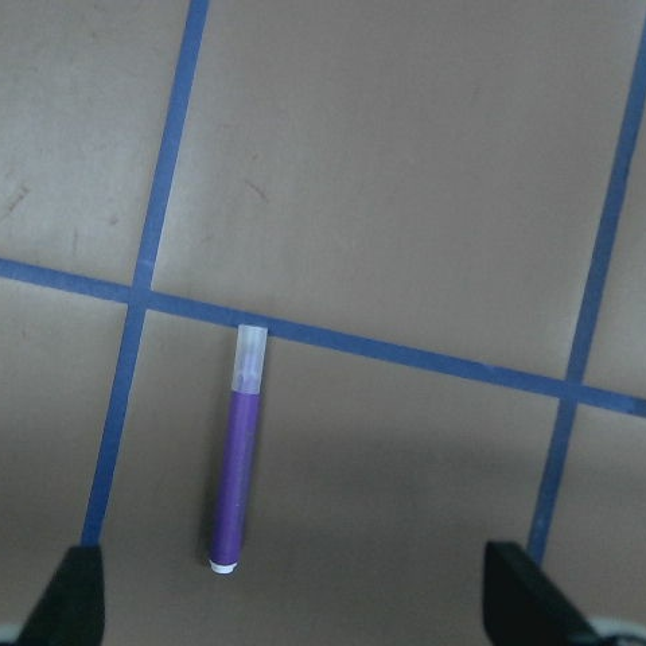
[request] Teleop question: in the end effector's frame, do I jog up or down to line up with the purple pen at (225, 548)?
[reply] down
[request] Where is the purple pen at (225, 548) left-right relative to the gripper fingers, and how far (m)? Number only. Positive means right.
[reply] -0.025
